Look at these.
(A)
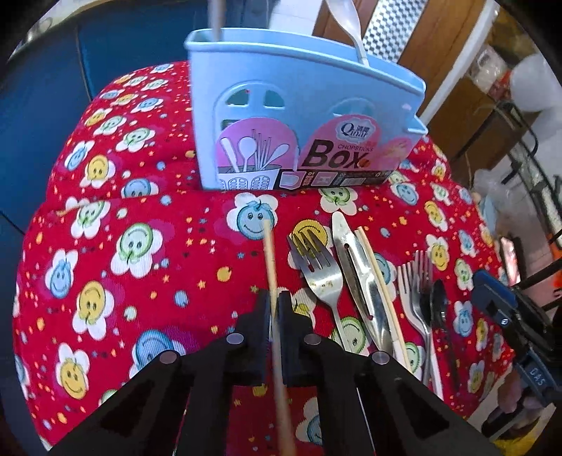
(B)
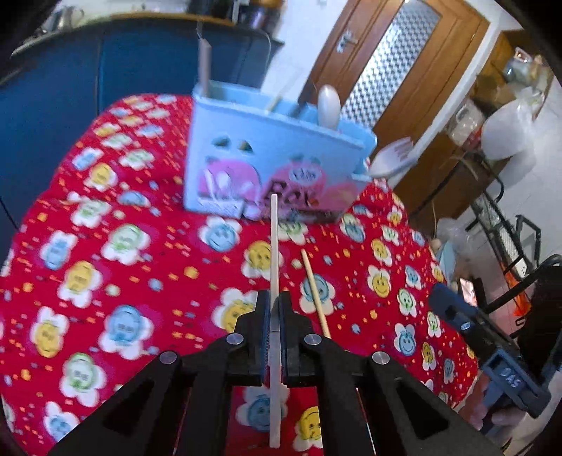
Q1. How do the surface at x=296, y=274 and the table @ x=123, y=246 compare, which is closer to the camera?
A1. table @ x=123, y=246

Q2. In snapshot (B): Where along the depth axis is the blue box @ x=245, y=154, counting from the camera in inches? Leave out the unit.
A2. 6.1

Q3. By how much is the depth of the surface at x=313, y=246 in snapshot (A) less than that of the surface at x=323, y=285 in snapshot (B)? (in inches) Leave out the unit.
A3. 1.9

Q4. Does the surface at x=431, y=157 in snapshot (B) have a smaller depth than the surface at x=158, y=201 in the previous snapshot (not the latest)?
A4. nope

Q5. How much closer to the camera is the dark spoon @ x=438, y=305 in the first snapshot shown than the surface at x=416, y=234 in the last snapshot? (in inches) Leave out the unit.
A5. 7.8

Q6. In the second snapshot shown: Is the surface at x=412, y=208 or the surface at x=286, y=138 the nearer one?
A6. surface at x=286, y=138

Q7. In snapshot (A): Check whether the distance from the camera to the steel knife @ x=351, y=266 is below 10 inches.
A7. yep

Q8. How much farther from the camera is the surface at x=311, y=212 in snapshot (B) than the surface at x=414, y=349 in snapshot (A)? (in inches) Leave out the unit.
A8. 4.2

